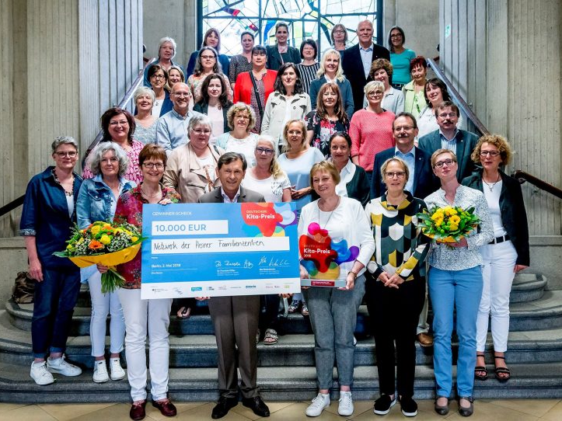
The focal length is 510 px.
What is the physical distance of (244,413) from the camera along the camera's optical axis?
3.67 meters

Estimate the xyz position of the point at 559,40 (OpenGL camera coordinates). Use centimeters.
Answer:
(323, 197, -594)

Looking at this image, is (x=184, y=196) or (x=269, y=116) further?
(x=269, y=116)

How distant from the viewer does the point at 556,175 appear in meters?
5.89

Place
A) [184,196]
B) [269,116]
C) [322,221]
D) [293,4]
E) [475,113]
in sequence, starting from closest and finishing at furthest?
[322,221] < [184,196] < [269,116] < [475,113] < [293,4]

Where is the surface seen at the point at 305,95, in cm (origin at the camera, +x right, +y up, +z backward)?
(26, 122, -545)

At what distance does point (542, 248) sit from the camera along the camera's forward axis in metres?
5.77

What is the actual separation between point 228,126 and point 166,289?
2210 mm

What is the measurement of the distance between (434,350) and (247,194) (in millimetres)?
1780

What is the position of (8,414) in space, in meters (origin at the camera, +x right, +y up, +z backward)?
(-1.94, -1.45, -3.69)

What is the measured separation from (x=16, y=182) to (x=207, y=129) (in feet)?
9.50

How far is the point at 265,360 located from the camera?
4.19 metres

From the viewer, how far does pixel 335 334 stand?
3.62 m

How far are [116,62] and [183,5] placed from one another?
4999 mm

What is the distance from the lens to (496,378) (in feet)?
12.9

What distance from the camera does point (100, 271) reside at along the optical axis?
135 inches

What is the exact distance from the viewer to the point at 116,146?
3.81 metres

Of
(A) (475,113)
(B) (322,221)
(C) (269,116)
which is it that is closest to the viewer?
(B) (322,221)

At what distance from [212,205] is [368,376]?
1.80 m

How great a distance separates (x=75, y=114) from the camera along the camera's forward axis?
5.83 m

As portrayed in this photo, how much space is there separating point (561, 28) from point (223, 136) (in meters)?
4.29

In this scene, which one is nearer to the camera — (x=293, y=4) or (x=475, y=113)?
(x=475, y=113)

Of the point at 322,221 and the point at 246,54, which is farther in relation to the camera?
the point at 246,54
